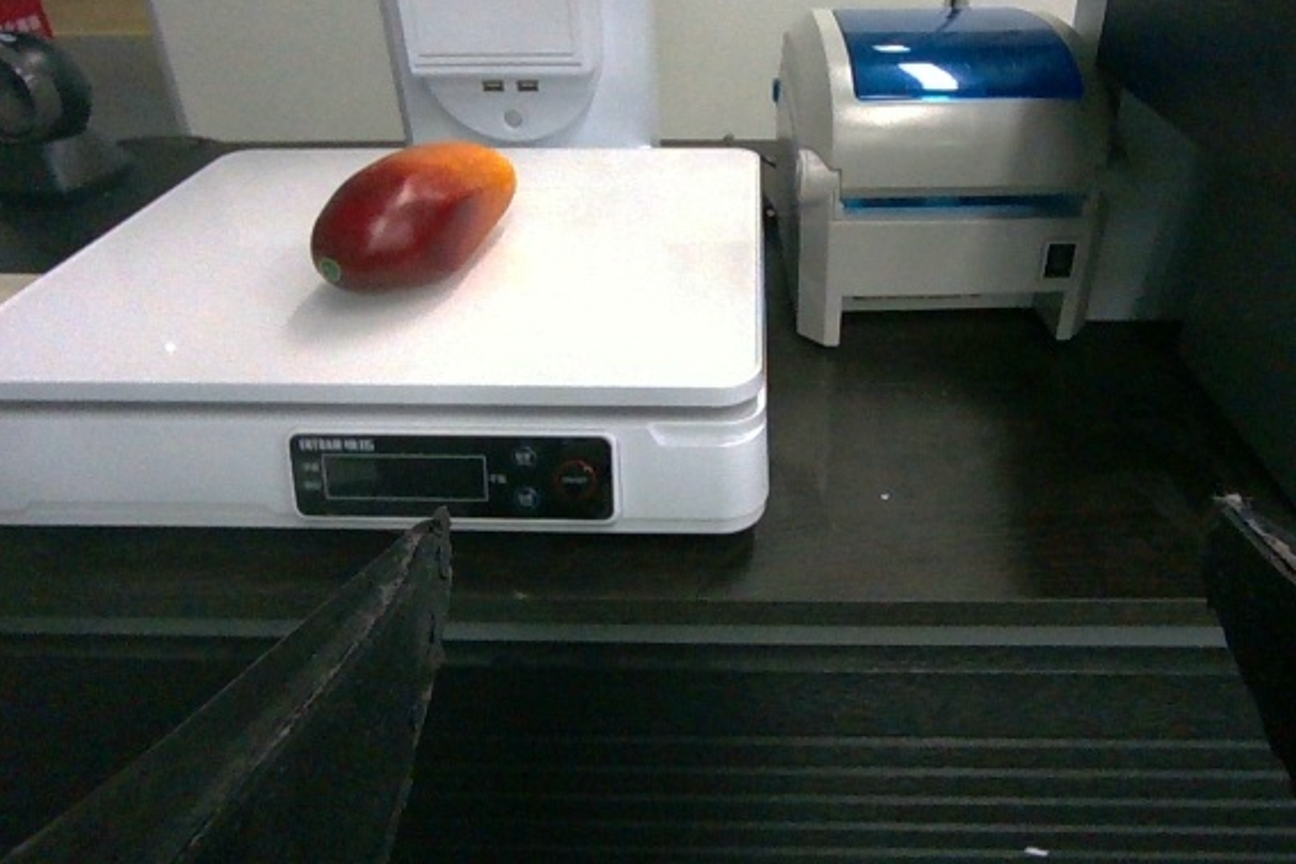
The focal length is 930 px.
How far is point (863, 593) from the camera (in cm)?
38.6
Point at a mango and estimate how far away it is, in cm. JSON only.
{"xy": [411, 215], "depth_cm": 40.1}
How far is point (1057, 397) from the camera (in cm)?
51.1
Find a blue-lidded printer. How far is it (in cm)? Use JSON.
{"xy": [938, 133], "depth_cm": 48.9}
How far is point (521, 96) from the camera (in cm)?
65.0
